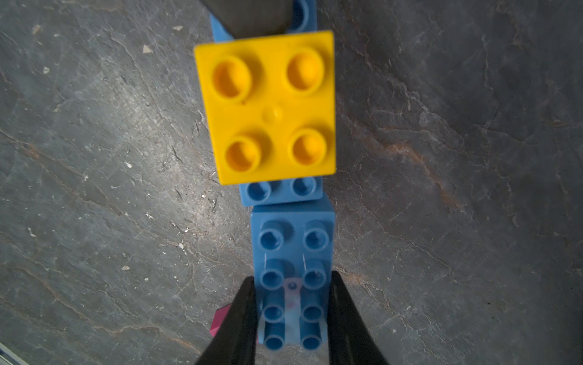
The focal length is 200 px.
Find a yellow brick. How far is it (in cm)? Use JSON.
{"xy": [266, 79], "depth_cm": 4.9}
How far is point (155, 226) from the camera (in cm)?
16.6
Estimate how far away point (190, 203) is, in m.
0.16
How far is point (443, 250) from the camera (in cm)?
18.0
